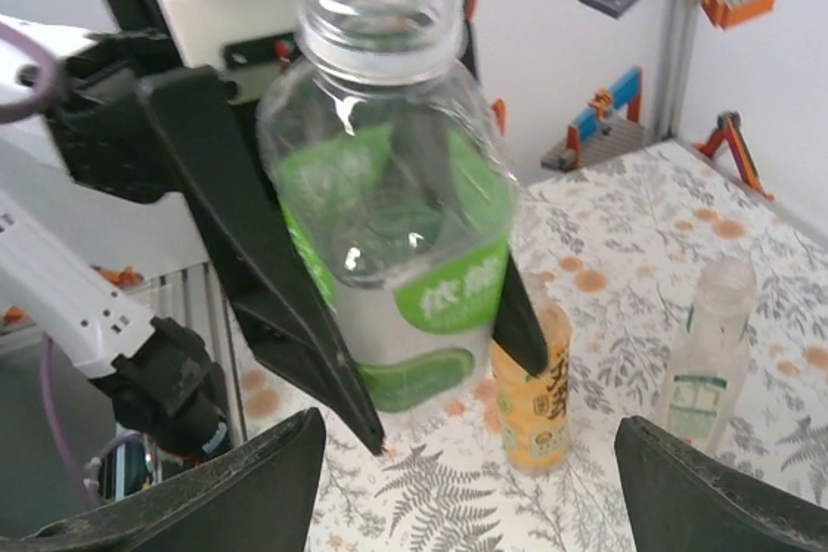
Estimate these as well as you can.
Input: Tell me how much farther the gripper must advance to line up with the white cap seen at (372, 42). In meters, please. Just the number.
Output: 0.033
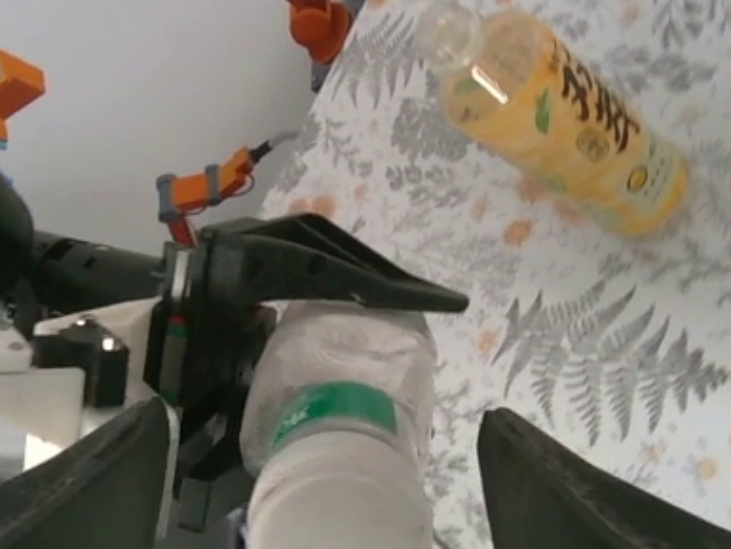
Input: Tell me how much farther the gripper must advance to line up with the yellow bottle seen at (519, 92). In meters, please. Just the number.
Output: 0.222
